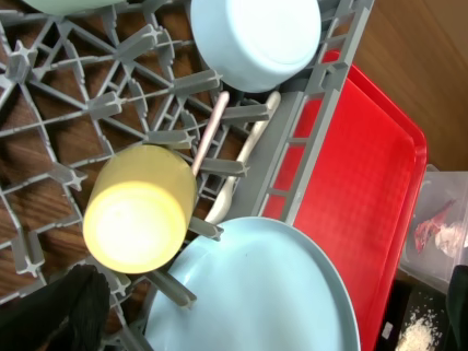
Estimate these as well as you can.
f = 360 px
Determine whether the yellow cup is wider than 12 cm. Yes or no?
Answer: no
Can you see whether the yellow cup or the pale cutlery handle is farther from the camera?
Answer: pale cutlery handle
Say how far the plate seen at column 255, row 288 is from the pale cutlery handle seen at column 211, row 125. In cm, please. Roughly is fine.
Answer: 14
